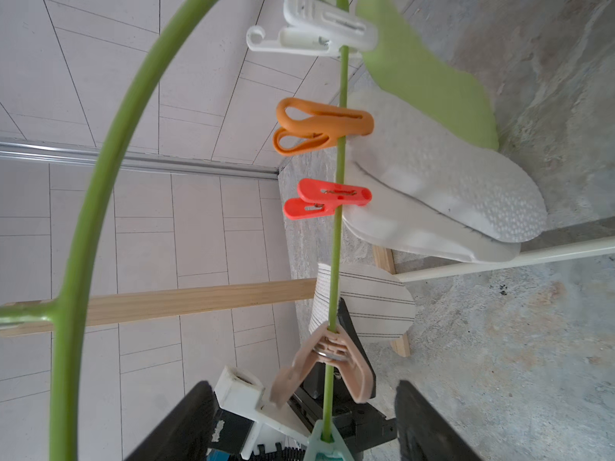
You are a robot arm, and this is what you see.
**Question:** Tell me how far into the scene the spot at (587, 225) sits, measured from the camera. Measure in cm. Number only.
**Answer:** 24.7

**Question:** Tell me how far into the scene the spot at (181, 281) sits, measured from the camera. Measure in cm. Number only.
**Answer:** 67.0

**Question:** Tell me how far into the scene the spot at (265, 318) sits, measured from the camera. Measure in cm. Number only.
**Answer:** 75.1

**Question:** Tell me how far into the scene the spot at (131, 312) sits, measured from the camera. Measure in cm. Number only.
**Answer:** 25.0

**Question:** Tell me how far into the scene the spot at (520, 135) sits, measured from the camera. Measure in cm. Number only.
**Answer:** 29.0

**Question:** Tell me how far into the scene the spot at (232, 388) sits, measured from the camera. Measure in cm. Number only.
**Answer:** 20.3

